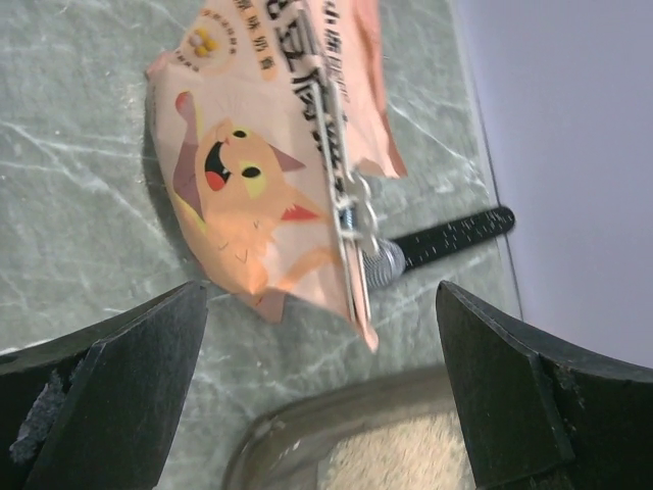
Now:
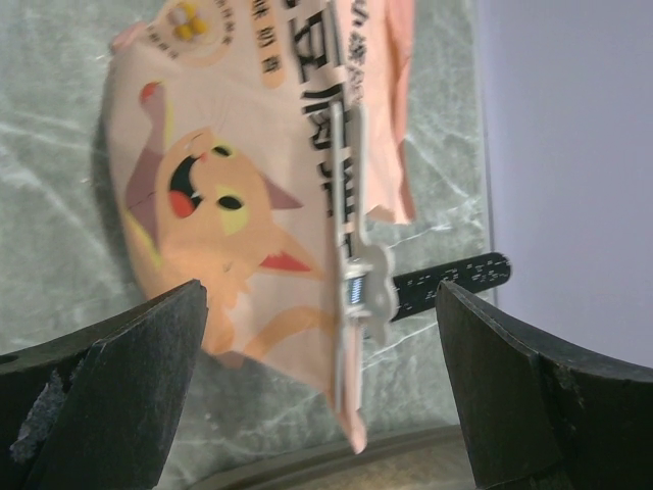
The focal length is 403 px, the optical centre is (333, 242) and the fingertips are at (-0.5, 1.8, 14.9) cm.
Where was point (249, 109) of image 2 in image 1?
[255, 99]
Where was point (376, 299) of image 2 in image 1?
[364, 221]
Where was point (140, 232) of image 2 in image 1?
[188, 206]
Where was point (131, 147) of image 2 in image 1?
[173, 143]
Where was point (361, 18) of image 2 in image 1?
[333, 18]
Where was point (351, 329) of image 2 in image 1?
[350, 250]
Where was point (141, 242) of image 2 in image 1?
[189, 215]
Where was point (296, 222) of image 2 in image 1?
[301, 179]
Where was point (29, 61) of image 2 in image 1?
[89, 95]
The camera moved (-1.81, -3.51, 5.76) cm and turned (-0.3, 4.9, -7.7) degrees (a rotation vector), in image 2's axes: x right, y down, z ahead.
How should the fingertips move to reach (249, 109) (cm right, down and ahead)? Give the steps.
In image 1: (255, 99)
Lens distortion: small
Without the rotation = (255, 99) rotated by (0.3, -4.9, 7.7) degrees = (239, 82)
Shift in y = 82 − 109 = -27 px
Pixels from centre = 82 − 242 = -160 px
Depth = (focal length × move down − pixels from centre × move ahead) ÷ shift = (403 × (-3.51) − (-160) × 5.76) ÷ (-27) = (-1414.53 − (-921.6)) ÷ (-27) = -492.93 ÷ (-27) = 18.3 cm
Right of the camera = (x − centre x) × depth ÷ focal length = (249 − 333) × 18.3 ÷ 403 = -3.8 cm
Down from the camera = (y − centre y) × depth ÷ focal length = (109 − 242) × 18.3 ÷ 403 = -6.0 cm
Offset = (right, down, depth) − fingertips = (-3.8, -6.0, 18.3) − (-0.5, 1.8, 14.9) = (-3.3, -7.8, 3.4) cm
Between the fingers? no
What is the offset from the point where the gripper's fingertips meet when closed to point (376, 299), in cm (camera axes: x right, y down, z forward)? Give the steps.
In image 1: (364, 221)
Lens distortion: small
Without the rotation = (364, 221) rotated by (0.3, -4.9, 7.7) degrees = (332, 221)
Shift in y = 221 − 299 = -78 px
Pixels from centre = 221 − 242 = -21 px
Depth = (focal length × move down − pixels from centre × move ahead) ÷ shift = (403 × (-3.51) − (-21) × 5.76) ÷ (-78) = (-1414.53 − (-120.96)) ÷ (-78) = -1293.57 ÷ (-78) = 16.6 cm
Right of the camera = (x − centre x) × depth ÷ focal length = (376 − 333) × 16.6 ÷ 403 = 1.8 cm
Down from the camera = (y − centre y) × depth ÷ focal length = (299 − 242) × 16.6 ÷ 403 = 2.3 cm
Offset = (right, down, depth) − fingertips = (1.8, 2.3, 16.6) − (-0.5, 1.8, 14.9) = (2.3, 0.5, 1.7) cm
Between the fingers? maybe
